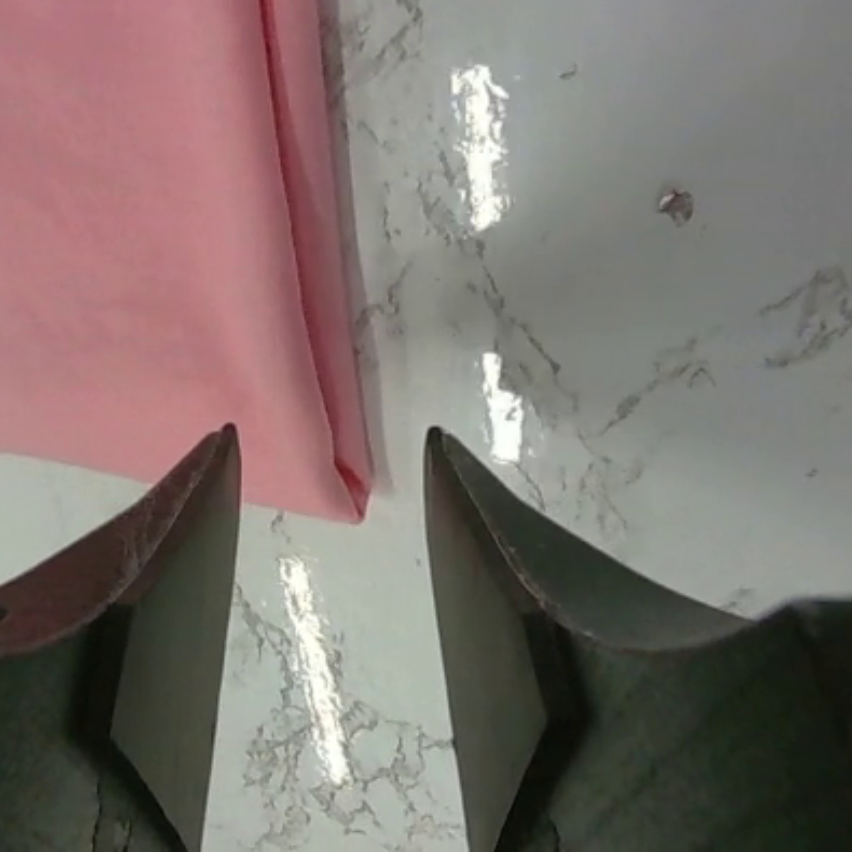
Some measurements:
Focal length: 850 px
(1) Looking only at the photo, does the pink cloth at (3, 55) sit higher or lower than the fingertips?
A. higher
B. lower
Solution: A
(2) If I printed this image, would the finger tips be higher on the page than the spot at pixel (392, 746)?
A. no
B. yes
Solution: B
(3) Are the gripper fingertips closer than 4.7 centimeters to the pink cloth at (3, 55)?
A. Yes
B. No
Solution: B
